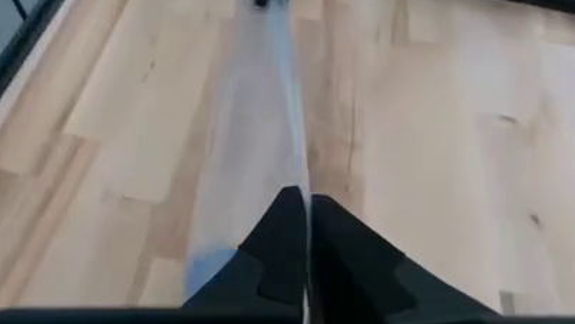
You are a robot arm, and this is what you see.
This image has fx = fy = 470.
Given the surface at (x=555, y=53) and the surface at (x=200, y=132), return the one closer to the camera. The surface at (x=200, y=132).
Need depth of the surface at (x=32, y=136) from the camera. 31.2 centimetres.
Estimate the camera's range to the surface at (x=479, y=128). 38.7 centimetres.
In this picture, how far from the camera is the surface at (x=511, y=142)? 38.4 centimetres.
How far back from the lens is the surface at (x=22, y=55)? 34.8 centimetres.
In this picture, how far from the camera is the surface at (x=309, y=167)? 33.9 centimetres.
